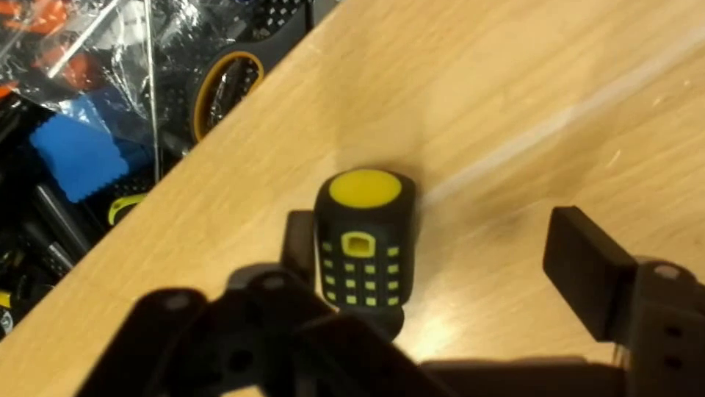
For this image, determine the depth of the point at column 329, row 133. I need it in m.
Roughly 0.178 metres.
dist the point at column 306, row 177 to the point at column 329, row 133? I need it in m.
roughly 0.018 metres
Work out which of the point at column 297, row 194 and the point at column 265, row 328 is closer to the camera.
The point at column 265, row 328.
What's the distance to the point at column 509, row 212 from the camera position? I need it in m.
Its depth is about 0.176 metres.
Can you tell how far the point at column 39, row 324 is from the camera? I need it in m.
Approximately 0.243 metres.
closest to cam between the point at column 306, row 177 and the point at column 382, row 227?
The point at column 382, row 227 is closer.
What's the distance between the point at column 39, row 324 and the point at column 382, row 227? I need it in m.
It comes to 0.182 metres.
